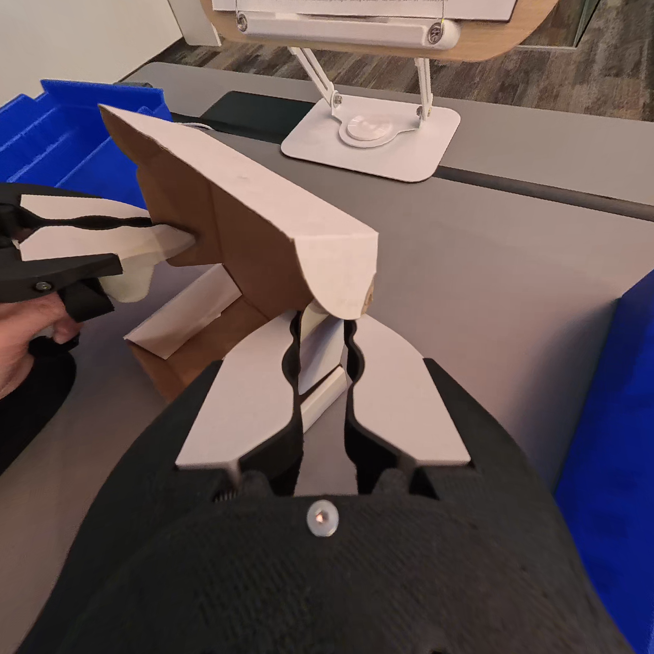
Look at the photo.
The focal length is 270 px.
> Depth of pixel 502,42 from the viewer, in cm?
21.3
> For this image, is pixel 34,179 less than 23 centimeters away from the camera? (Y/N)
N.
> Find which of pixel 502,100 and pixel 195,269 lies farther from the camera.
pixel 502,100
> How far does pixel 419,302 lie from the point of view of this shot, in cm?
26.9
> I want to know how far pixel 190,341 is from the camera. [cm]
27.8
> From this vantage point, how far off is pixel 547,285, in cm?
26.1
